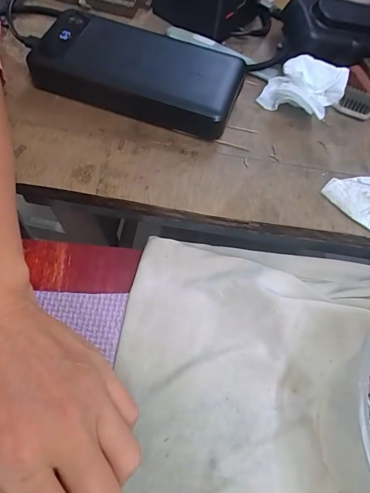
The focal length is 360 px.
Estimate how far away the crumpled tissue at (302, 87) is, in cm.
28.2
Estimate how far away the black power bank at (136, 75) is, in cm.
27.9
